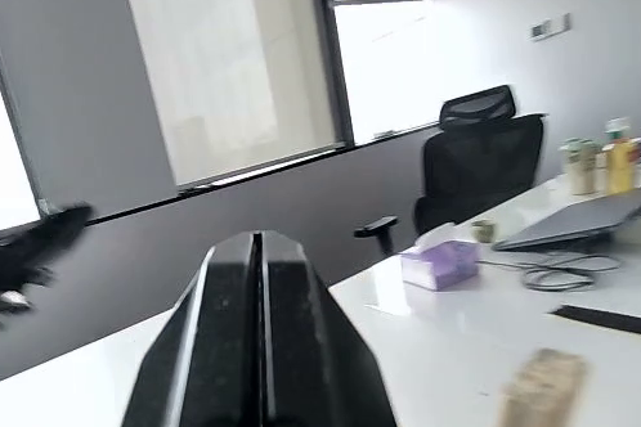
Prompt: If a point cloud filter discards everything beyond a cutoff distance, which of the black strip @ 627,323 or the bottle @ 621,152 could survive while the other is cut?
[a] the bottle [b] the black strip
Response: b

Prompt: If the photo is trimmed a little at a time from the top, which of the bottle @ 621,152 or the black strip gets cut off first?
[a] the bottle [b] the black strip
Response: a

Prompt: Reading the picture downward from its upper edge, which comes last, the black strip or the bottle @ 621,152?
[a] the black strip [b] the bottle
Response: a

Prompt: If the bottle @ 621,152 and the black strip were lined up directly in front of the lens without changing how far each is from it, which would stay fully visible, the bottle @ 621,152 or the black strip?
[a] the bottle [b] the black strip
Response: b

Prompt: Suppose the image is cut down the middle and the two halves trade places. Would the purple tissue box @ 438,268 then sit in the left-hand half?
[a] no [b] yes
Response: b

